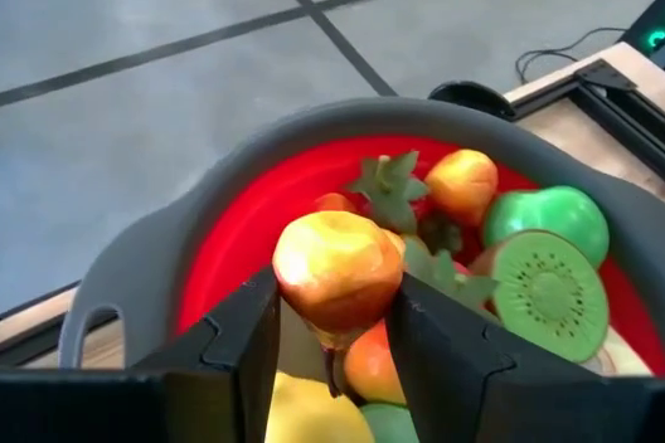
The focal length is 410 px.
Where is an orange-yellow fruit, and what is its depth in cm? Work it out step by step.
Location: (335, 254)
Edges: (296, 219), (379, 319)
Span in the image = √((379 - 296)² + (319 - 219)²) = 130 px
Actual span ≈ 3.0 cm
Distance from the camera = focal length × actual span / span in the image = 410 × 3.0 / 130 = 9.5 cm
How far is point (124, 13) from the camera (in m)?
1.845
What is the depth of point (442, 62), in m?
1.918
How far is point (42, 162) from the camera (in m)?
1.407
